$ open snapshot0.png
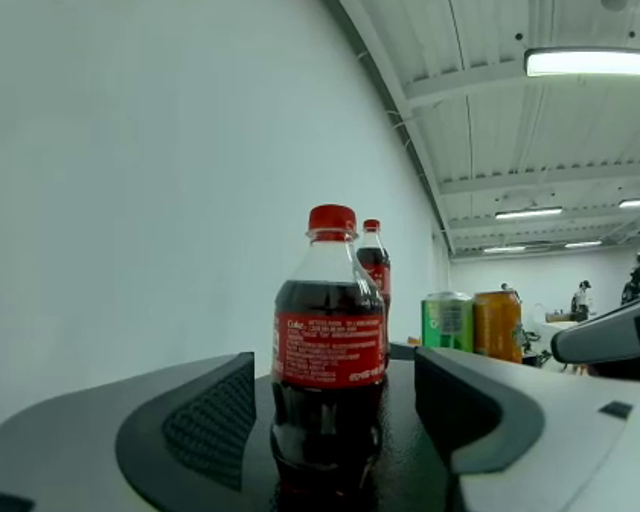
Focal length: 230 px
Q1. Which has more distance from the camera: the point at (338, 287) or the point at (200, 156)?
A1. The point at (200, 156).

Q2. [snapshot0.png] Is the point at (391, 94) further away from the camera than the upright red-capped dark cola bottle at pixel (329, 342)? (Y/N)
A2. Y.

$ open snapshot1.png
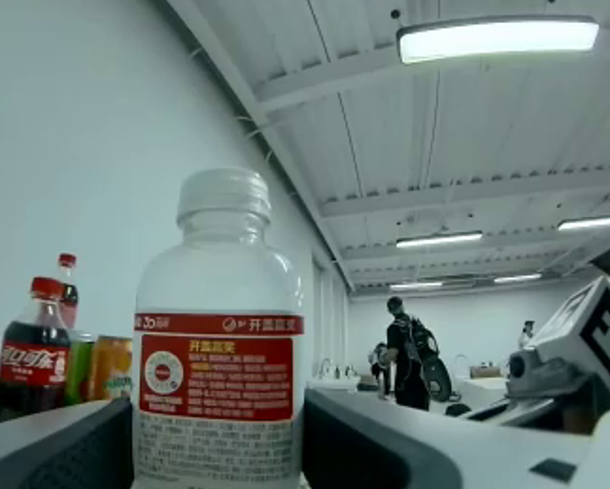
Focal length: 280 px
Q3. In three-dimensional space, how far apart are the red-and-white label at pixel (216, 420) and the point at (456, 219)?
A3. 450.3 cm.

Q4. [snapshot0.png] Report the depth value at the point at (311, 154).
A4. 78.0 cm.

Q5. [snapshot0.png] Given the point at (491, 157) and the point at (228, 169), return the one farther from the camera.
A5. The point at (491, 157).

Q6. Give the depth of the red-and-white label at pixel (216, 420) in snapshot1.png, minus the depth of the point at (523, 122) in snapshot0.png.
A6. -152.5 cm.

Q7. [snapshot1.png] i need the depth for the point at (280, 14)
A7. 142.1 cm.

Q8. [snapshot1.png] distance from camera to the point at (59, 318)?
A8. 18.0 cm.

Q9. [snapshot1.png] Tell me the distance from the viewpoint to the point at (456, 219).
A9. 402.1 cm.

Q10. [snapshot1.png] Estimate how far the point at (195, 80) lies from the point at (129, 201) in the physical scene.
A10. 94.8 cm.

